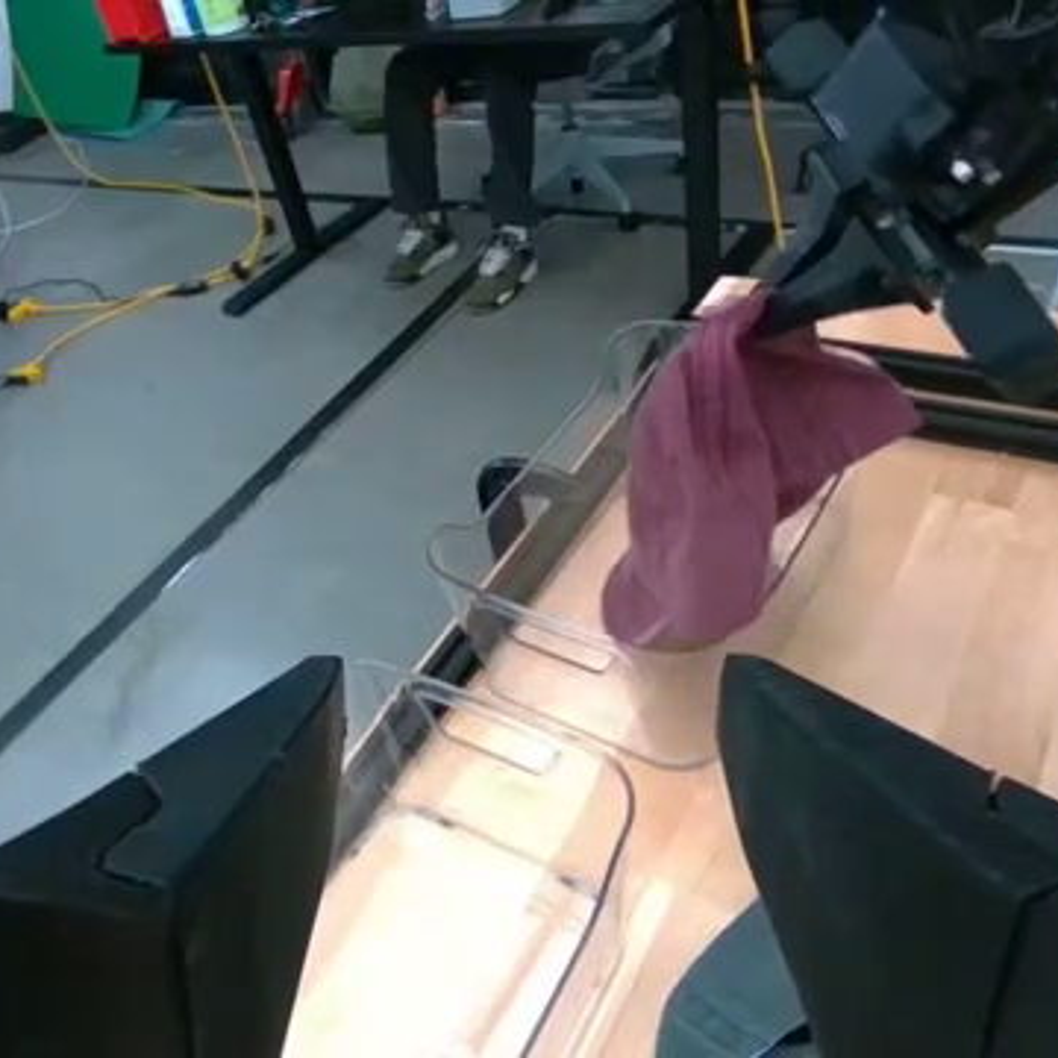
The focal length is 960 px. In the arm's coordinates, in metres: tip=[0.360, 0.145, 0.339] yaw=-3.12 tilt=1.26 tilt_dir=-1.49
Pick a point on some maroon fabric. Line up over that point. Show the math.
Maroon fabric: at (768, 409)
Spot straight below the gripper: below the image
Gap right in the image ≈ 0.111 m
Gap up in the image ≈ 0.318 m
Image right, in the arm's axes = (cos(yaw), sin(yaw)) = (cos(-3.12), sin(-3.12)) = (-1.000, -0.022)
Image up, in the arm's axes = (-sin(yaw), cos(yaw)) = (0.022, -1.000)
Move = gap right × image right + gap up × image up = 0.111 × (-1.000, -0.022) + 0.318 × (0.022, -1.000) = (-0.104, -0.320) m
Goal = tip + move = (0.360, 0.145) + (-0.104, -0.320) = (0.256, -0.175) m
Distance to move = √((-0.104)² + (-0.320)²) = 0.336 m
Lined up already (within 0.02 m)? 0.336 ≥ 0.02, so no
